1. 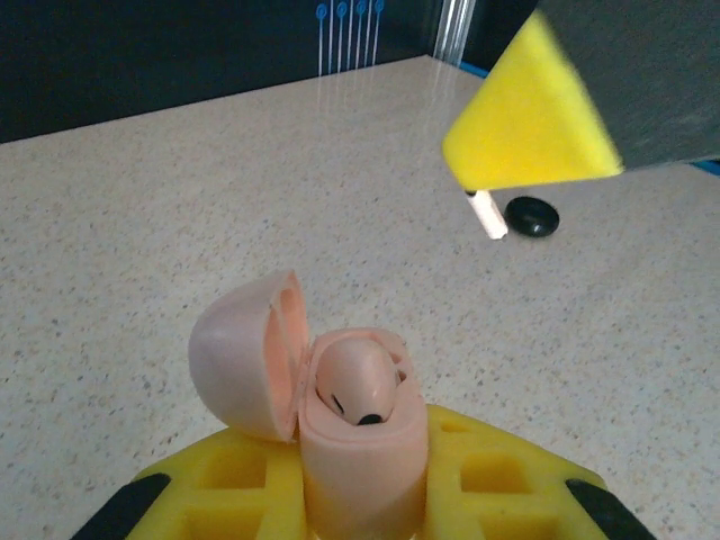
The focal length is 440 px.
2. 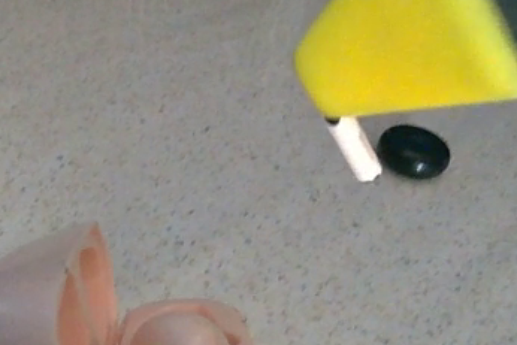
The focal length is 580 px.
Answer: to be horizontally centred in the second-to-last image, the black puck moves left.
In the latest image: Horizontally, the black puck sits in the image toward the right.
